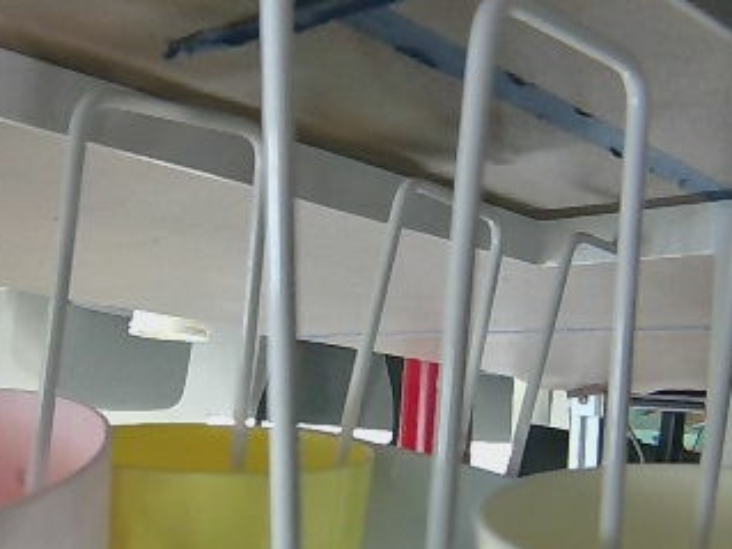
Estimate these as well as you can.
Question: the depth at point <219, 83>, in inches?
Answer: 8.8 in

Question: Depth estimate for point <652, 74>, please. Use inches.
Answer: 8.1 in

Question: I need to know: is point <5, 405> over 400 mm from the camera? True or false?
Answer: False

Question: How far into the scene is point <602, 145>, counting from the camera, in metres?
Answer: 0.254 m

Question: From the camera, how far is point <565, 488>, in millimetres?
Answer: 208 mm

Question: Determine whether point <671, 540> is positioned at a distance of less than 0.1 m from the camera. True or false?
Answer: False

